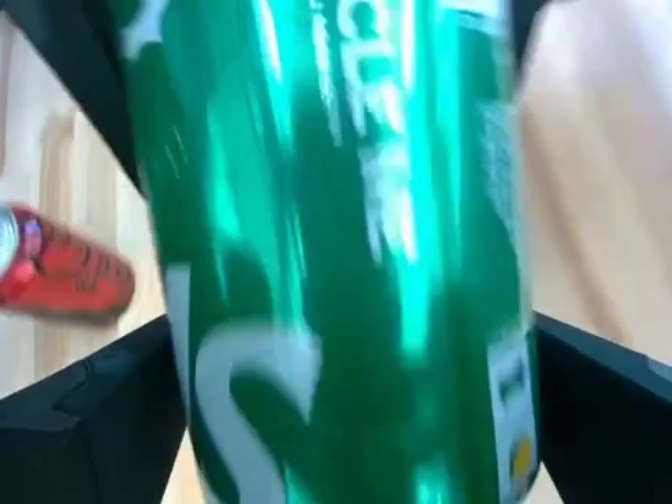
Prompt: From this vantage point, how far off is pixel (213, 324)?
Response: roughly 6.1 cm

Prompt: For this image, is pixel (622, 129) less than 20 cm away from the camera? Reply YES or NO.
Response: NO

Prompt: Camera-to-pixel (375, 350) range?
Response: roughly 5.9 cm

Prompt: Depth-wise, which is further back, pixel (590, 468) or pixel (632, 170)?
Response: pixel (632, 170)

Prompt: I want to know how far pixel (611, 480) is from pixel (262, 413).
Response: roughly 5.7 cm

Prompt: Depth of pixel (611, 480) from the viewer?
Response: roughly 7.3 cm

Prompt: how far away is pixel (262, 413) from the camera in this shot
Response: roughly 6.2 cm

